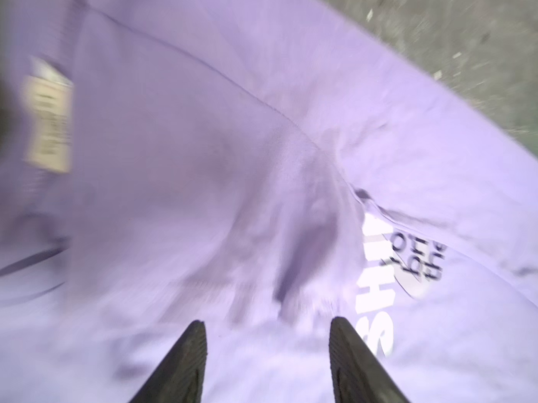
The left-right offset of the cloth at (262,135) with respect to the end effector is 0.002 meters to the left.
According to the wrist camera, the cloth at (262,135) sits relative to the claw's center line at 0.046 meters up.
